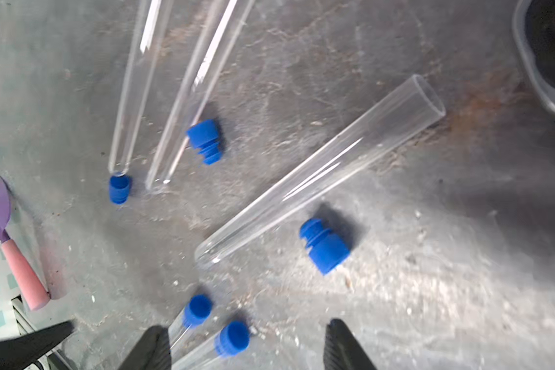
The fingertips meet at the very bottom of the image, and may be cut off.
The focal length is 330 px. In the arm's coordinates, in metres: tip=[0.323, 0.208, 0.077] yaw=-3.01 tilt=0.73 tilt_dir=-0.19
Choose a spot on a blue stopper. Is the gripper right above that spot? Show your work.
Blue stopper: pixel (327, 248)
Spot straight below the gripper: (328, 273)
Gap right in the image: about -0.002 m
Gap up in the image: about 0.010 m
Image right, in the arm's axes = (cos(yaw), sin(yaw)) = (cos(-3.01), sin(-3.01)) = (-0.991, -0.131)
Image up, in the arm's axes = (-sin(yaw), cos(yaw)) = (0.131, -0.991)
Move = gap right * image right + gap up * image up = -0.002 * (-0.991, -0.131) + 0.010 * (0.131, -0.991) = (0.003, -0.010) m
New position = tip + move = (0.323, 0.208) + (0.003, -0.010) = (0.326, 0.198) m
Length of the move = sqrt(0.003^2 + (-0.010)^2) = 0.010 m
Lined up (within 0.02 m)? 0.010 < 0.02, so yes
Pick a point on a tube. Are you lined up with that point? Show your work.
Tube: pixel (408, 109)
Spot straight below the gripper: (328, 273)
Gap right in the image: about 0.019 m
Gap up in the image: about 0.063 m
Image right, in the arm's axes = (cos(yaw), sin(yaw)) = (cos(-3.01), sin(-3.01)) = (-0.991, -0.131)
Image up, in the arm's axes = (-sin(yaw), cos(yaw)) = (0.131, -0.991)
Move = gap right * image right + gap up * image up = 0.019 * (-0.991, -0.131) + 0.063 * (0.131, -0.991) = (-0.011, -0.065) m
New position = tip + move = (0.323, 0.208) + (-0.011, -0.065) = (0.312, 0.143) m
Length of the move = sqrt((-0.011)^2 + (-0.065)^2) = 0.066 m
Lined up (within 0.02 m)? 0.066 >= 0.02, so no
